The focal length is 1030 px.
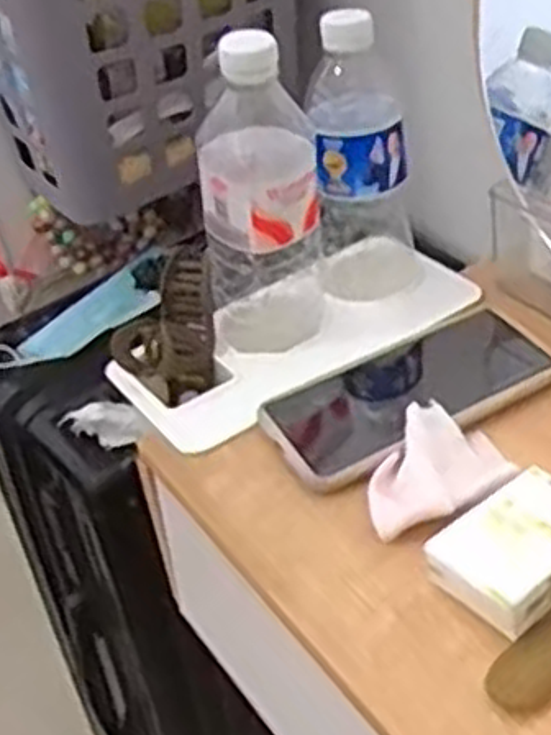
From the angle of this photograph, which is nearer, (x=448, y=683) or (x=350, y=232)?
(x=448, y=683)

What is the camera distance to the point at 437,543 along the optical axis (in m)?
0.489

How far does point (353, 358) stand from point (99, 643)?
448mm

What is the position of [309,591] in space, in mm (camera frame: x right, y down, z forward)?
(17, 106, 513)

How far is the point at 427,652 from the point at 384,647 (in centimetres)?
2.0

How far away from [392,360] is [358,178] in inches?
5.55

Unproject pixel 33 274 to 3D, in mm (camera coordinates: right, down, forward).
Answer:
(-228, -90, 1000)

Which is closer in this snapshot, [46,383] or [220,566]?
[220,566]

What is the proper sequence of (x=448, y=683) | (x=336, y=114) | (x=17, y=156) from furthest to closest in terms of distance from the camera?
(x=17, y=156) → (x=336, y=114) → (x=448, y=683)

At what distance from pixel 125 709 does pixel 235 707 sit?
0.099 meters

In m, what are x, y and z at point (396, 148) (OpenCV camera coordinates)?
(0.076, -0.138, 0.634)

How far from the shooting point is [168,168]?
903 mm

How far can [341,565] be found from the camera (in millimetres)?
518

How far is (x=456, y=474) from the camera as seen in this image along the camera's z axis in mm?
544

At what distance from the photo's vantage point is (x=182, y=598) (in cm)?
68.2

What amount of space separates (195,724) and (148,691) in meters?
0.056

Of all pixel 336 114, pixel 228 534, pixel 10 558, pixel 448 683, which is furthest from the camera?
pixel 10 558

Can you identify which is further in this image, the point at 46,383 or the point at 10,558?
the point at 10,558

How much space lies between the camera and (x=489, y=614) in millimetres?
464

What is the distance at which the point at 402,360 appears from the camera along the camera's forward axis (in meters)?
0.717

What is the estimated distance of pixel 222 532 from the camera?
1.813ft

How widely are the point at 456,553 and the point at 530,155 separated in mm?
344

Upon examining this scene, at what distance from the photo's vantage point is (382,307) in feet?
2.236
